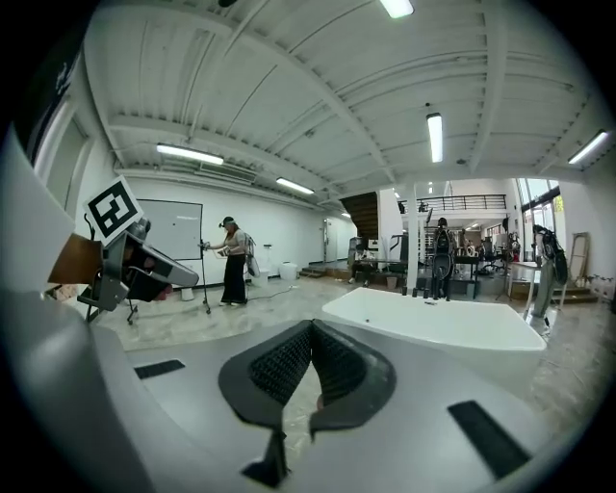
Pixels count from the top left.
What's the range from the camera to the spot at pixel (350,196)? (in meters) 4.96
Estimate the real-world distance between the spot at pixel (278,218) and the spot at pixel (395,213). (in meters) 3.89
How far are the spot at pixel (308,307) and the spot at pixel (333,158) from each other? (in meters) 3.24
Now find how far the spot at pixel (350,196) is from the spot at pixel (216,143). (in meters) 4.29
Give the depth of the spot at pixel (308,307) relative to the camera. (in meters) 2.51
